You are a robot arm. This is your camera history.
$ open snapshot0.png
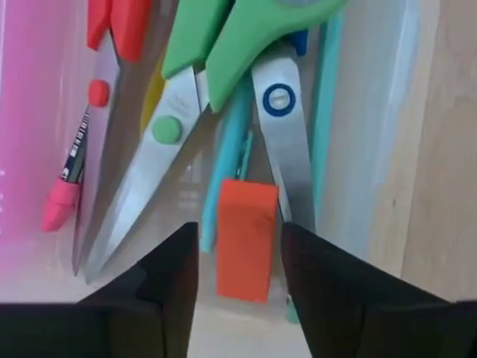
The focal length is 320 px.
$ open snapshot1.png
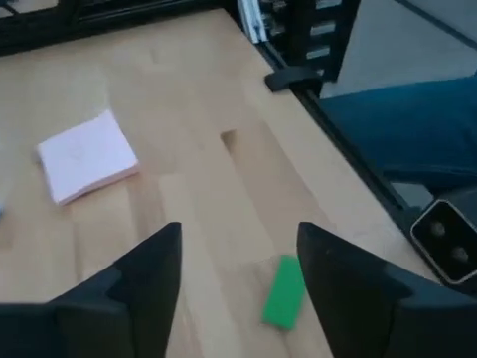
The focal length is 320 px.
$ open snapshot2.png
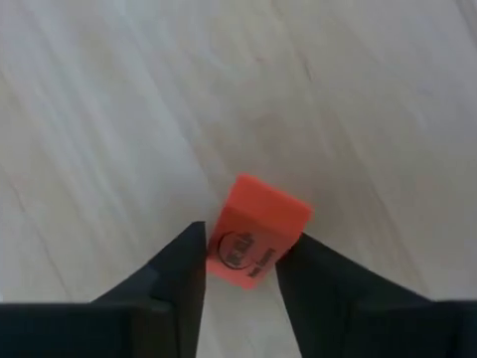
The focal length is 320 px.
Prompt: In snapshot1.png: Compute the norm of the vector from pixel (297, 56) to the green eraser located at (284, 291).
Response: Close to 47.3 centimeters.

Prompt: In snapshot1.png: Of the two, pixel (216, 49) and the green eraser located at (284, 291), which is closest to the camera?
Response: Closer: the green eraser located at (284, 291)

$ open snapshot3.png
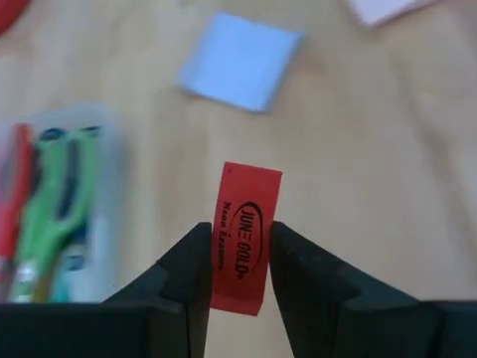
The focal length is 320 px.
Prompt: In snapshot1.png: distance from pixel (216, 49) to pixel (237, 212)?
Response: It comes to 23.9 centimeters.

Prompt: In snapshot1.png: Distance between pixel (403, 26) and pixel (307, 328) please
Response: That's roughly 224.8 centimeters.

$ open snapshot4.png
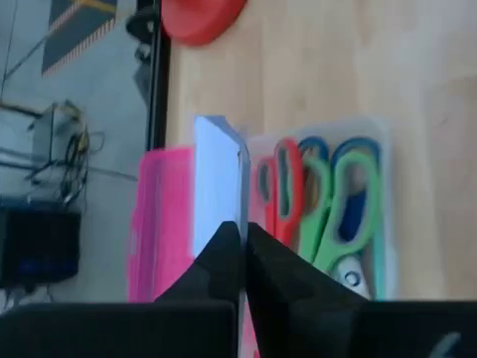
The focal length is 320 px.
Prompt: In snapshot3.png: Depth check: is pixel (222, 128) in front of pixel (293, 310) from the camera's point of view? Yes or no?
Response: no

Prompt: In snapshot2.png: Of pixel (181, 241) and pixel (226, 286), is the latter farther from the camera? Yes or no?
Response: yes

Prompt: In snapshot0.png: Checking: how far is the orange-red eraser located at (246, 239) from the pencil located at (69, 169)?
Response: The distance is about 7.7 centimeters.

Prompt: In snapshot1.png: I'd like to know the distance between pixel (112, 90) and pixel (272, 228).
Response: Close to 23.9 centimeters.

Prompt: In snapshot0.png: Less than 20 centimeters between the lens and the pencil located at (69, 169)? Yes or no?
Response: yes

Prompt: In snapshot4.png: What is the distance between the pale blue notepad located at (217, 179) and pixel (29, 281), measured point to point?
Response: ~234.5 centimeters

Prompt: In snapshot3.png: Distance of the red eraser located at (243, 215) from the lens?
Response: About 10.2 centimeters.

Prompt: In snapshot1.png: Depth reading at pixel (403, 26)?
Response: Depth: 198.8 centimeters.

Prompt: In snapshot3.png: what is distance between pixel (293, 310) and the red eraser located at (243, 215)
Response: Close to 3.1 centimeters.

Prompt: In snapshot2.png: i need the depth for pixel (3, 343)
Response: It's 3.4 centimeters away.

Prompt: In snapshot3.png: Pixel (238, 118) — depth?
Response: That's 24.7 centimeters.

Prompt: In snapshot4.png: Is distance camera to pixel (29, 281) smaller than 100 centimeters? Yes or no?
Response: no

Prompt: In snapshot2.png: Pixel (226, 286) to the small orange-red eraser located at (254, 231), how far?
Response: The distance is about 3.4 centimeters.

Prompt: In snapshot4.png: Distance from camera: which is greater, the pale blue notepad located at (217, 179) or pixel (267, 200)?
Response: Pixel (267, 200) is further.

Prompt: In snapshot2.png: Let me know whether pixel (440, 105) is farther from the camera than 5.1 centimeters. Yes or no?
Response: yes

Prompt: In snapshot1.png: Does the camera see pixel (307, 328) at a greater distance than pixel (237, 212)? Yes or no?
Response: no

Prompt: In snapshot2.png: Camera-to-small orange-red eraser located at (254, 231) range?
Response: About 9.0 centimeters from the camera.

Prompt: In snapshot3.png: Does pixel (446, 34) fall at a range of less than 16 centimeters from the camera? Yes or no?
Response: no

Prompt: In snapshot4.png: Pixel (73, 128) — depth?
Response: Around 256.4 centimeters.

